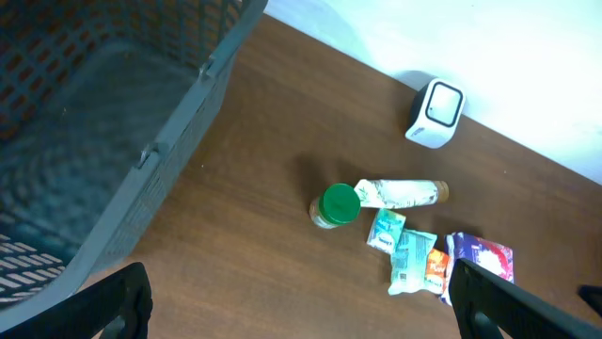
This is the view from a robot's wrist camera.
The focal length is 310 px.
Input: If the image is rotated 180 degrees, which side of the white barcode scanner does the green round lid end up on: right or left? Answer in JSON.
Output: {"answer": "right"}
Input: To keep the green round lid from colliding with the white barcode scanner, which sideways direction in the image should it not be moved, right or left? Answer in JSON.
Output: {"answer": "right"}
Input: If the picture were flipped upside down, would the white barcode scanner be above the green round lid? Answer in JSON.
Output: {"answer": "no"}
Input: Tearing strips off a print of this image starting at its top, which of the green round lid or the white barcode scanner is torn away first? Answer in JSON.
Output: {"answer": "the white barcode scanner"}
